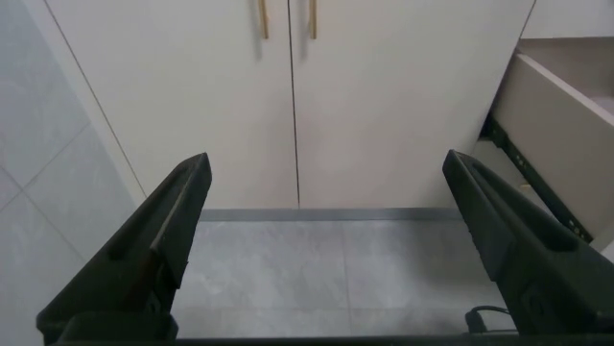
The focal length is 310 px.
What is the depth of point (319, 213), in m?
0.974
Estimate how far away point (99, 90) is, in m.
0.624
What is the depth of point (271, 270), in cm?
87.6
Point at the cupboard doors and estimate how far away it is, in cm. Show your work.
Position in the image: (385, 96)
Opposite edges: (295, 103), (490, 103)
Size in pixels = 490 - 295 = 195 px
Real size ≈ 41.4 cm
Depth = focal length · real size / size in pixels = 310 · 41.4 / 195 = 65.8 cm
